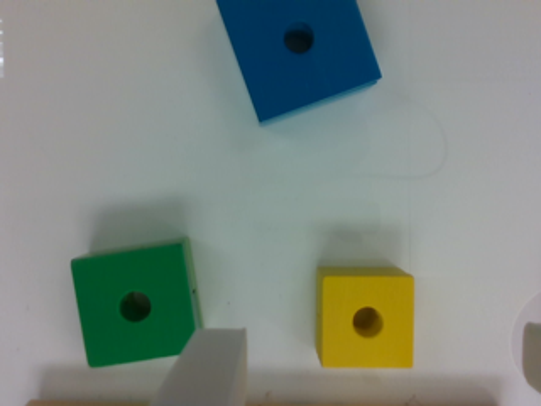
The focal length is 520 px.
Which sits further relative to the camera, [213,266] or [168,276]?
[213,266]

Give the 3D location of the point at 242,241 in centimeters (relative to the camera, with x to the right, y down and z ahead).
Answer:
(-1.7, 2.3, 30.7)

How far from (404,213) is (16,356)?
0.24 metres

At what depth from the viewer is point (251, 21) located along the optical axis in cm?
27.4

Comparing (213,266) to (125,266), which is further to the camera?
(213,266)

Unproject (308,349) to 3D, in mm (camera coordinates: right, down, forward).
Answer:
(22, 88, 312)

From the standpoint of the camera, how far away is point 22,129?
0.30m

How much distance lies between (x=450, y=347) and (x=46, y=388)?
242 millimetres

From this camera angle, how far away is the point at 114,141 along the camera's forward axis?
303 mm

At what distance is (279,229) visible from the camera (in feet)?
1.01

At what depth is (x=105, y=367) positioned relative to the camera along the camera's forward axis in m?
0.31

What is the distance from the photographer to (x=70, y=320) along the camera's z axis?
30.9 centimetres

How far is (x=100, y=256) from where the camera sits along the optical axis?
278 millimetres

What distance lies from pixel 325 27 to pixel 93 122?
0.14 metres

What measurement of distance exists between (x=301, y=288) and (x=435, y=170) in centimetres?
10.5

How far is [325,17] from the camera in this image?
0.901 ft

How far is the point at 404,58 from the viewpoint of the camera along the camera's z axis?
11.92 inches

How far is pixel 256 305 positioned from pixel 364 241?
0.07 metres

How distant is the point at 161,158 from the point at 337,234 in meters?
0.11

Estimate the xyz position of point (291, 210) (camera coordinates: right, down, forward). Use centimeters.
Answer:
(1.2, 0.5, 30.7)
